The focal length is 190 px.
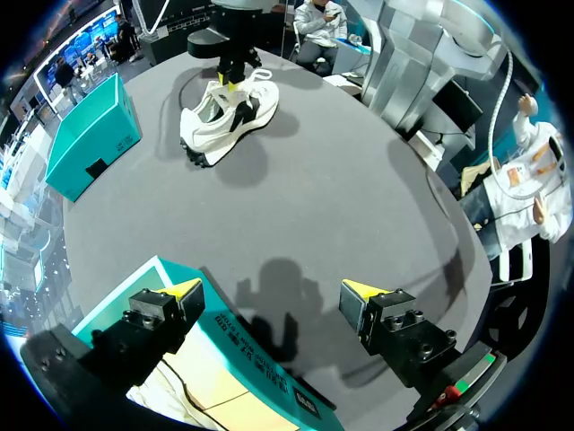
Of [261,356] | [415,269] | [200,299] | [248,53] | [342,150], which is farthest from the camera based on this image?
[342,150]

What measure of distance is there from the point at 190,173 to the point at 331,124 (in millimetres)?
354

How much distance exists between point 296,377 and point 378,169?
45.4 cm

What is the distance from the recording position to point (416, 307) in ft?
0.92

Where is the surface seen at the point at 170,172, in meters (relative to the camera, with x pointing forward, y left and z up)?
(0.351, 0.235, 0.090)

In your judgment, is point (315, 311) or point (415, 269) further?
point (415, 269)

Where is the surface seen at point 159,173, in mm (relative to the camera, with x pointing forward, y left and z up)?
(348, 267, 90)

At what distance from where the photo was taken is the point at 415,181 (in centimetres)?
38.9

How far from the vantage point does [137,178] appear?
341 mm

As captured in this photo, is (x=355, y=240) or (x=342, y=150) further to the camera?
(x=342, y=150)

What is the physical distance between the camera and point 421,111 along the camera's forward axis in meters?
0.61

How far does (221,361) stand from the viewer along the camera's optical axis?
0.413 feet

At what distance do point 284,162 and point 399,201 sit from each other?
0.27 meters

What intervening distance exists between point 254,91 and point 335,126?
0.22m

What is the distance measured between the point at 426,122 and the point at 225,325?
4.226ft

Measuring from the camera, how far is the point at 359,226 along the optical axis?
13.19 inches

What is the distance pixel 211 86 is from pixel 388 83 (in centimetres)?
70.4

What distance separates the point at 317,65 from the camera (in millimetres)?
1291

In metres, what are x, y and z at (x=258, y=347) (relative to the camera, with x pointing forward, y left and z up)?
(0.234, 0.033, -0.199)

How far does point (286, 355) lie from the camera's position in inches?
9.64

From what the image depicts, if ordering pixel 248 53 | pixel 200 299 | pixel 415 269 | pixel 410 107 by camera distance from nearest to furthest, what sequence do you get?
1. pixel 200 299
2. pixel 248 53
3. pixel 415 269
4. pixel 410 107

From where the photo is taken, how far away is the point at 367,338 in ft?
0.22

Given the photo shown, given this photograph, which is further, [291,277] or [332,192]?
[332,192]
